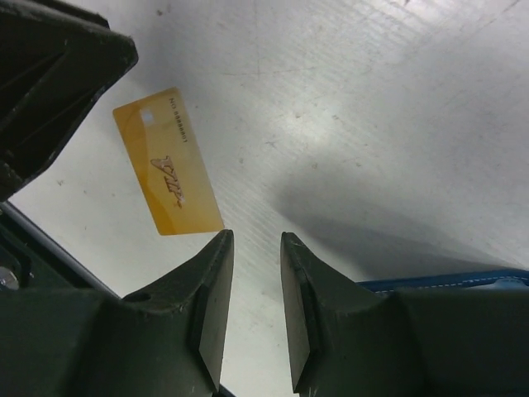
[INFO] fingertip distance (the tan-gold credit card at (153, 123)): 94 millimeters
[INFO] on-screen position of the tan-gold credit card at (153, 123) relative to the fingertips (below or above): above
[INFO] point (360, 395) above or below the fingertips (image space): below
